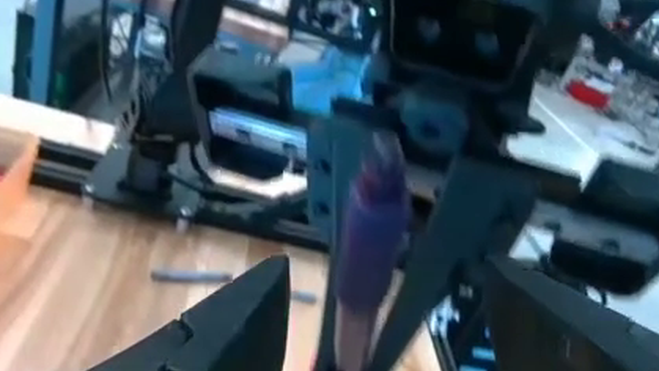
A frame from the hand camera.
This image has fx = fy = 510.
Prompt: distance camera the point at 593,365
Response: 2.6 inches.

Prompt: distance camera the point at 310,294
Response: 22.8 inches.

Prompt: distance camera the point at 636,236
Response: 6.8 inches.

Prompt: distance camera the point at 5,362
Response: 15.9 inches.

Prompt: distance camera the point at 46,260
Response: 19.9 inches.

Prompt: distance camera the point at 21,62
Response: 74.6 inches.

